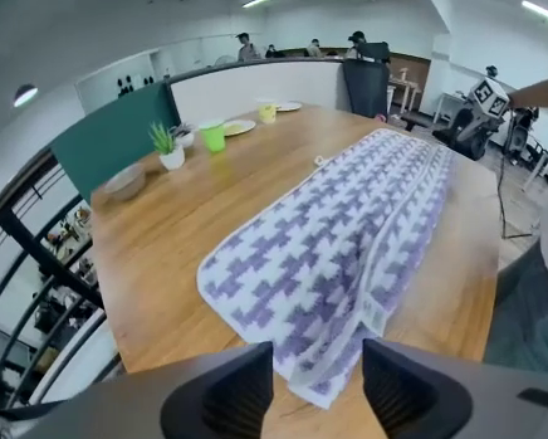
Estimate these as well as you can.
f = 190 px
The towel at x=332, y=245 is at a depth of 27 cm.
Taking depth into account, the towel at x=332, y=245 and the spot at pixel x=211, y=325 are 20 cm apart.
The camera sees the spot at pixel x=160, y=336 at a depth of 21 cm.
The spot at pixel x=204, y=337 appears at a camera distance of 20 cm.
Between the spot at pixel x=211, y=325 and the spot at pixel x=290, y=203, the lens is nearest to the spot at pixel x=211, y=325.
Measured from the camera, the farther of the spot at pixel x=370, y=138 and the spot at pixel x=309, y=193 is the spot at pixel x=370, y=138.
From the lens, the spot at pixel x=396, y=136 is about 56 cm away.
